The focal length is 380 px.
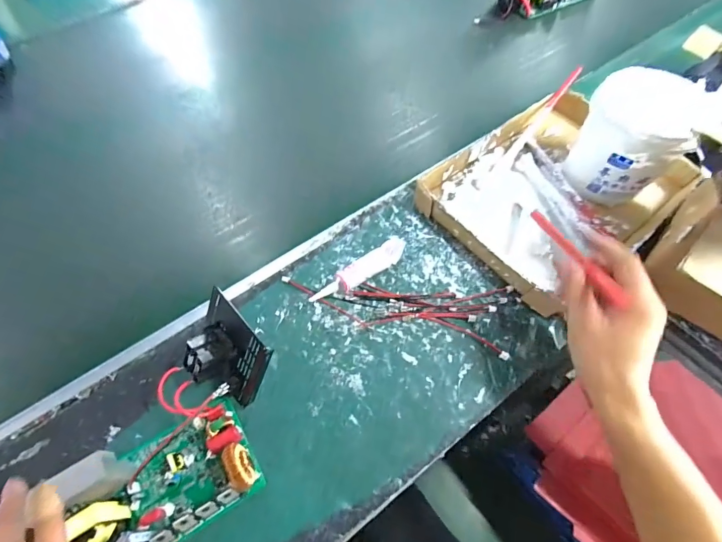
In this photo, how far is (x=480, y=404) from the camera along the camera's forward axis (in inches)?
15.18

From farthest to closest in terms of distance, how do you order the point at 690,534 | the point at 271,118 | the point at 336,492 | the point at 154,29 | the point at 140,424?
the point at 271,118, the point at 154,29, the point at 140,424, the point at 336,492, the point at 690,534

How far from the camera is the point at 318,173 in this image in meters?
1.40

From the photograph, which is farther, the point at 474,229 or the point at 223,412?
the point at 474,229

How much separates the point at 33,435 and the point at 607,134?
705 mm

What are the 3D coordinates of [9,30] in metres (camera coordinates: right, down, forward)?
(-0.879, -0.599, 0.950)

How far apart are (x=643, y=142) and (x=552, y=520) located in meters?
0.87

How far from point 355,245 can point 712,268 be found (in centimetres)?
34.6

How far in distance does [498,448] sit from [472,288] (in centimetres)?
74.1

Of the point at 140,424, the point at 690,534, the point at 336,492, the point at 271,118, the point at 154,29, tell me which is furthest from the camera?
the point at 271,118

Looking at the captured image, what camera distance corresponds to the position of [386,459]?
14.35 inches

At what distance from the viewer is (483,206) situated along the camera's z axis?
1.682ft

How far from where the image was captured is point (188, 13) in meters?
0.97

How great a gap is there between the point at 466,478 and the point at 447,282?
2.589 feet

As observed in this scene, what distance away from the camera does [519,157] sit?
539 millimetres

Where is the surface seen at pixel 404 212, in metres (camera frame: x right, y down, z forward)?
(0.058, -0.079, 0.513)

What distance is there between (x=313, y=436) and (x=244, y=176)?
42.67 inches

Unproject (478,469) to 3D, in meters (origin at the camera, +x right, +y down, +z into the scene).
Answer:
(0.310, 0.524, 1.006)

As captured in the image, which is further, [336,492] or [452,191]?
[452,191]

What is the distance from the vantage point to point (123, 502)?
0.34 metres

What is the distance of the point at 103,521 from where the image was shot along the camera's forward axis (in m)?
0.31

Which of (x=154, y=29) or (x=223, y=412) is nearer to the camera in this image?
(x=223, y=412)

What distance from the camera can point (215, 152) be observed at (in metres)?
1.19
